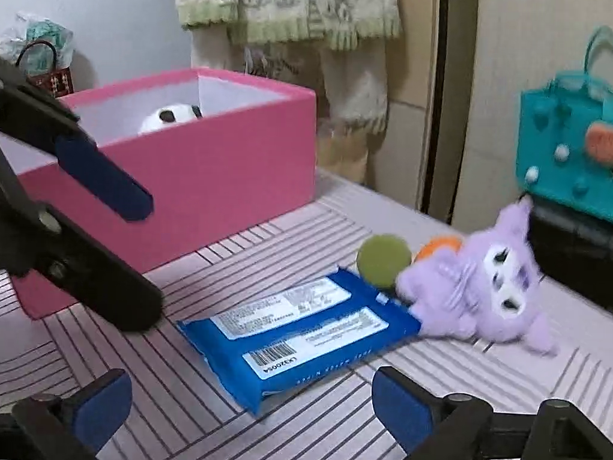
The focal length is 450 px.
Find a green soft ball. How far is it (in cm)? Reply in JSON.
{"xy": [382, 257], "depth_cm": 28.9}
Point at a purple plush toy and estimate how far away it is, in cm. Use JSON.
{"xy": [478, 290], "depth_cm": 25.1}
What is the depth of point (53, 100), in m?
0.191
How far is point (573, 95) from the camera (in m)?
0.648
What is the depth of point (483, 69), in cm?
81.7
